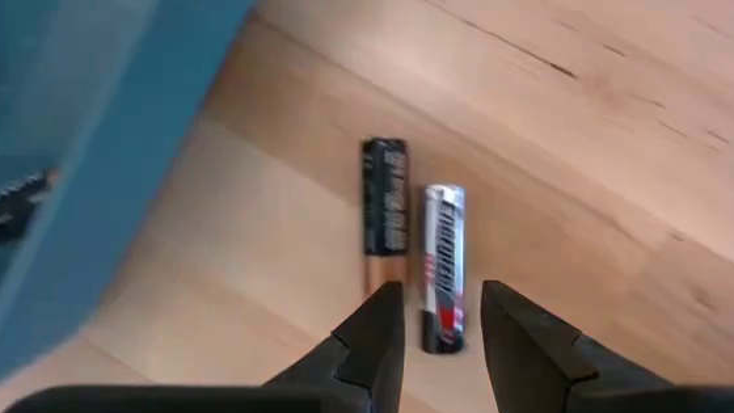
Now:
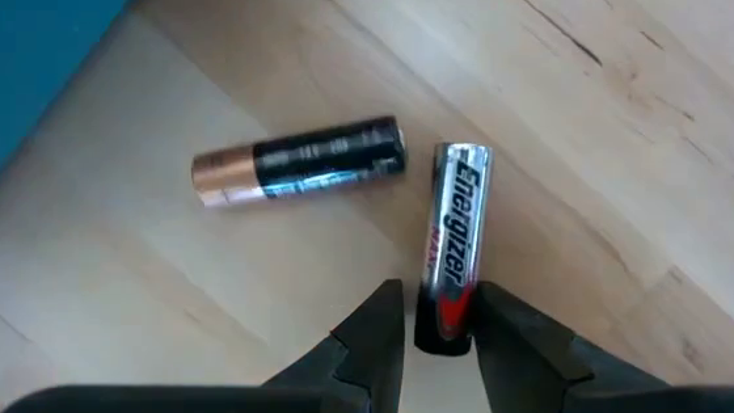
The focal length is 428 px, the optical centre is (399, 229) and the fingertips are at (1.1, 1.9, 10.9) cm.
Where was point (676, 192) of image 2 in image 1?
[662, 167]
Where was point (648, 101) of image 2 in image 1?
[622, 99]
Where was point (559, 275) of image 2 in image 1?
[572, 251]
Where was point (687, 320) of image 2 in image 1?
[694, 270]
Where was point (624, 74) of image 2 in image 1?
[597, 82]
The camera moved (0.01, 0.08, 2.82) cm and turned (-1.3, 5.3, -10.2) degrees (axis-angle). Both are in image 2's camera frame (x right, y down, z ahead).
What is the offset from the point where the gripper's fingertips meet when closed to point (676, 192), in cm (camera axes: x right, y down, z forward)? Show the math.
In image 1: (662, 167)
Lens distortion: small
Without the rotation = (662, 167) rotated by (1.3, -5.3, 10.2) degrees = (618, 202)
Shift in x = 618 - 676 = -58 px
Pixels from centre = 618 - 399 = 219 px
Depth = (focal length * move right - pixels from centre * move ahead) / shift = (428 * 0.01 - 219 * 2.82) / (-58) = (4.28 - 617.58) / (-58) = -613.3 / (-58) = 10.6 cm
Right of the camera = (x - centre x) * depth / focal length = (676 - 399) * 10.6 / 428 = 6.9 cm
Down from the camera = (y - centre y) * depth / focal length = (192 - 229) * 10.6 / 428 = -0.9 cm
Offset = (right, down, depth) - fingertips = (6.9, -0.9, 10.6) - (1.1, 1.9, 10.9) = (5.8, -2.8, -0.3) cm
Between the fingers? no
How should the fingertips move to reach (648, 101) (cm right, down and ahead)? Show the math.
In image 1: (622, 99)
Lens distortion: small
Without the rotation = (622, 99) rotated by (1.3, -5.3, 10.2) degrees = (594, 131)
Shift in x = 594 - 648 = -54 px
Pixels from centre = 594 - 399 = 195 px
Depth = (focal length * move right - pixels from centre * move ahead) / shift = (428 * 0.01 - 195 * 2.82) / (-54) = (4.28 - 549.9) / (-54) = -545.62 / (-54) = 10.1 cm
Right of the camera = (x - centre x) * depth / focal length = (648 - 399) * 10.1 / 428 = 5.9 cm
Down from the camera = (y - centre y) * depth / focal length = (101 - 229) * 10.1 / 428 = -3.0 cm
Offset = (right, down, depth) - fingertips = (5.9, -3.0, 10.1) - (1.1, 1.9, 10.9) = (4.8, -4.9, -0.8) cm
Between the fingers? no
